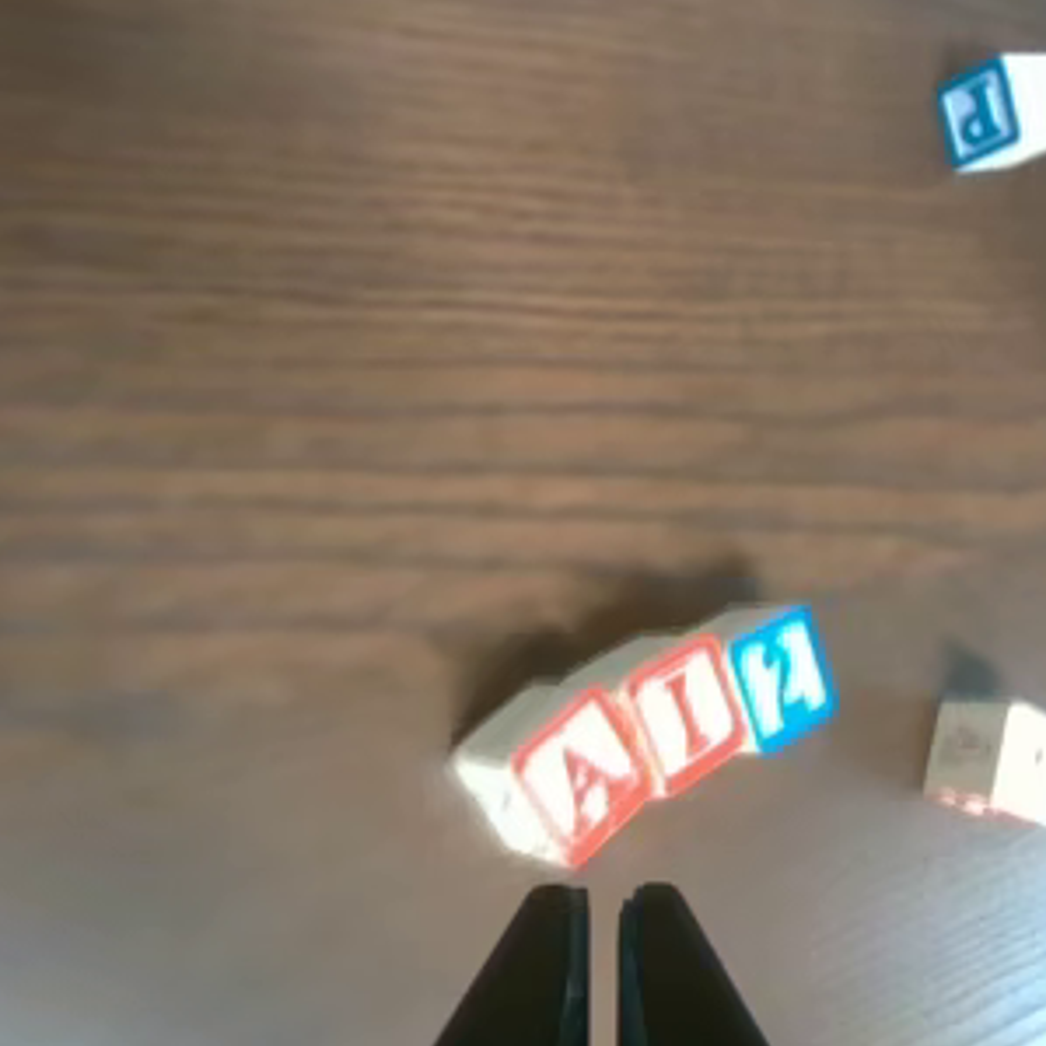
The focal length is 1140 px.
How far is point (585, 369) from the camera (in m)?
0.305
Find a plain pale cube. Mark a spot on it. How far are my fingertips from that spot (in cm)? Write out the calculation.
Where the fingertips would meet: pixel (585, 938), depth: about 9.5 cm
Plain pale cube: pixel (995, 743), depth: about 34.1 cm
Ahead = object depth - fingertip depth = 34.1 - 9.5 = 24.6 cm
Right of the fingertips: about 12.1 cm
Down from the fingertips: about 2.8 cm
Distance = sqrt(ahead^2 + right^2 + down^2) = sqrt(24.6^2 + 12.1^2 + 2.8^2) = 27.6 cm
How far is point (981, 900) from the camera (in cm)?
37.0
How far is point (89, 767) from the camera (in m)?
0.230
